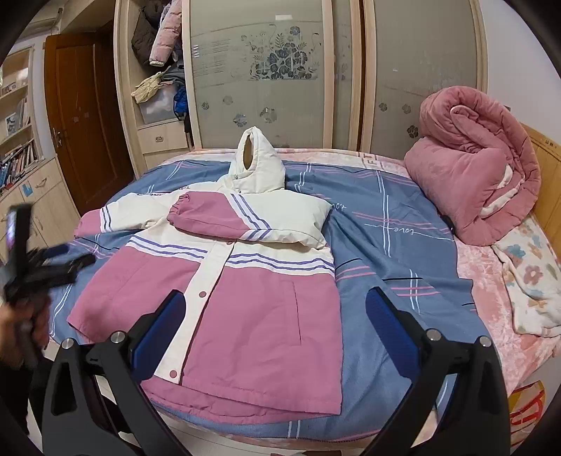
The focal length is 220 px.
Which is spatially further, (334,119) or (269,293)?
(334,119)

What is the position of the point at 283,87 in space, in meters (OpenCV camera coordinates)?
(0.032, -0.739, 0.957)

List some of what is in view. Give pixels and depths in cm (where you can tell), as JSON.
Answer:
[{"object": "rolled pink quilt", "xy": [473, 182]}, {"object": "brown door", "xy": [88, 123]}, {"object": "blue plaid sheet", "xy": [386, 246], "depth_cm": 50.3}, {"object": "flowered blanket", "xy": [533, 281]}]

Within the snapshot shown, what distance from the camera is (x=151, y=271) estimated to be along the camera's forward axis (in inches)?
16.32

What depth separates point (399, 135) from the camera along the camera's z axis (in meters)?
1.002

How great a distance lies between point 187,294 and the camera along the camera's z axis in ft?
1.233

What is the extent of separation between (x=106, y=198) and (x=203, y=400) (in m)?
2.386

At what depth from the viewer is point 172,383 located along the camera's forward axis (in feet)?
0.824

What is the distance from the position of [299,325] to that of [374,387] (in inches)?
6.54

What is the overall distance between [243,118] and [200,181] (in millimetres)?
539

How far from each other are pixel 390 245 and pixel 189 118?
1288 millimetres

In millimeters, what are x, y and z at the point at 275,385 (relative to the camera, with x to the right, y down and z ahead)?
(-2, 221, 246)

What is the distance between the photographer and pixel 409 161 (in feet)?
2.774

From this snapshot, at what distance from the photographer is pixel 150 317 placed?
79 millimetres

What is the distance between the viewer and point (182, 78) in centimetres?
99.9

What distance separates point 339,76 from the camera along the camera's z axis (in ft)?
2.925

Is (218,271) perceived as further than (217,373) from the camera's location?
Yes
